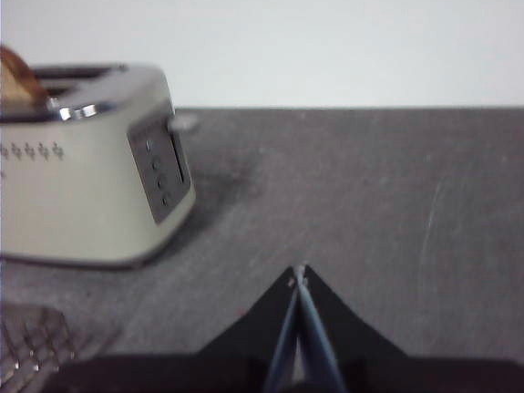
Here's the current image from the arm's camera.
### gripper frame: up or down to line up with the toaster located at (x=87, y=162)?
down

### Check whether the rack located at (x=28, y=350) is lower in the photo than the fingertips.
yes

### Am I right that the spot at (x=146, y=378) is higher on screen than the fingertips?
no

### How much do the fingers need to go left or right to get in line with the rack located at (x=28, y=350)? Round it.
left by 9 inches

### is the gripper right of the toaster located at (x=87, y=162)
yes

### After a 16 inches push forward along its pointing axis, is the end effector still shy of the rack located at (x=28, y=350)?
no

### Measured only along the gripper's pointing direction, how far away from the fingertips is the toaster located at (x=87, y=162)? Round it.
9 inches

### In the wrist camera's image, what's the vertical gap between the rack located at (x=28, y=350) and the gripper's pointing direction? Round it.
down by 7 inches

